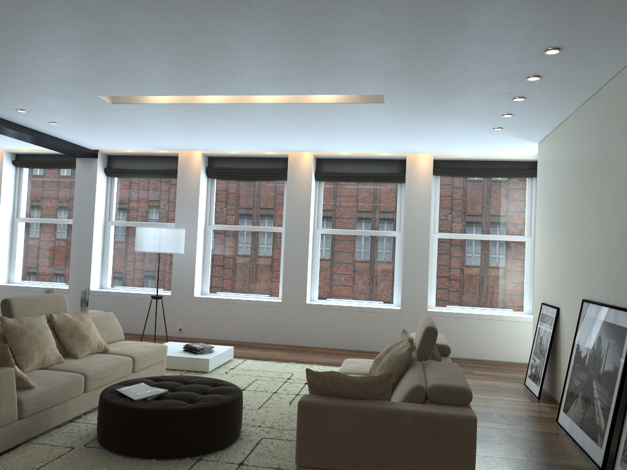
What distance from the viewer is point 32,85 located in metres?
5.46

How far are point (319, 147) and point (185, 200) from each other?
248 centimetres

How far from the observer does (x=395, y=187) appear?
28.4ft

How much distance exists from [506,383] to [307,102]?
4028mm

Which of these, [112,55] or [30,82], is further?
[30,82]

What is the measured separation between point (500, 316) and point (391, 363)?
15.2 ft

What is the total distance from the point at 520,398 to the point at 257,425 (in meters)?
2.98

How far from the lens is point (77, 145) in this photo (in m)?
8.56

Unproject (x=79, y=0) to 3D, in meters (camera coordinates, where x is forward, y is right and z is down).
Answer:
(3.51, -1.51, -1.51)

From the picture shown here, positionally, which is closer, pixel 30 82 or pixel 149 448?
pixel 149 448

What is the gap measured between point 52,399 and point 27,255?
6512 millimetres

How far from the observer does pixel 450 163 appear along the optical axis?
27.7 feet

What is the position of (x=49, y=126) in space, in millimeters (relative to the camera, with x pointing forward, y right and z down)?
(7347, -3567, -1462)

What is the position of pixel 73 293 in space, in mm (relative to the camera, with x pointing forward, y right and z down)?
(9100, -4028, 980)

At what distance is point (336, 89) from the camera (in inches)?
202

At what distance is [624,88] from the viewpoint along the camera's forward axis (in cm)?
421

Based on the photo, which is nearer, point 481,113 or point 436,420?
point 436,420

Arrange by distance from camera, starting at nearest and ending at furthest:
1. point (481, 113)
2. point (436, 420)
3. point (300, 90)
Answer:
point (436, 420) → point (300, 90) → point (481, 113)

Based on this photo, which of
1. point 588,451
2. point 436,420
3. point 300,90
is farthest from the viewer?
point 300,90

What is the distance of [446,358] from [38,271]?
306 inches

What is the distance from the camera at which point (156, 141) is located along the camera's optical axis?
803cm

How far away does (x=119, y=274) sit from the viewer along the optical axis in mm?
9335

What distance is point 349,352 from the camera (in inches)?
320
